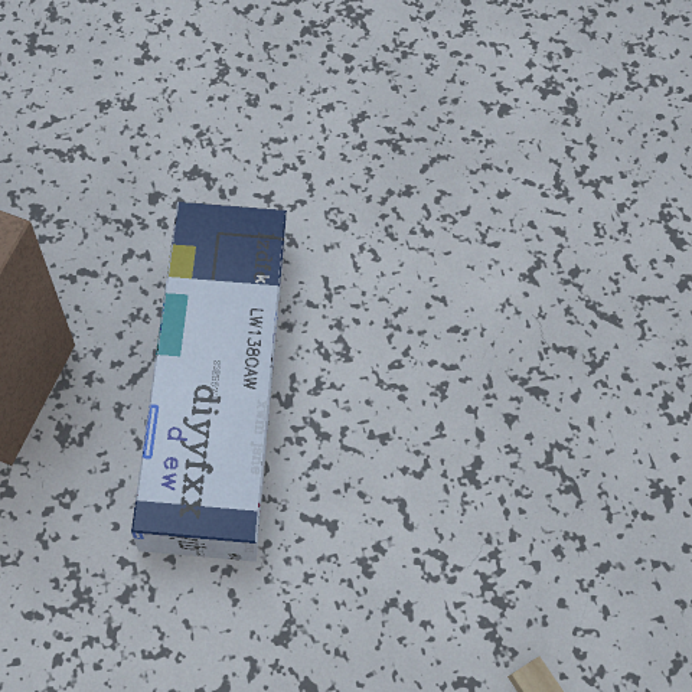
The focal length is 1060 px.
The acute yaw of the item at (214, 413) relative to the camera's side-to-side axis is 87 degrees.
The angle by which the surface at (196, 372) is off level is 0 degrees.
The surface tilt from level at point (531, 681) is 0 degrees.
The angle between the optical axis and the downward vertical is 25 degrees.
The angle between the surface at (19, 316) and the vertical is 0 degrees.
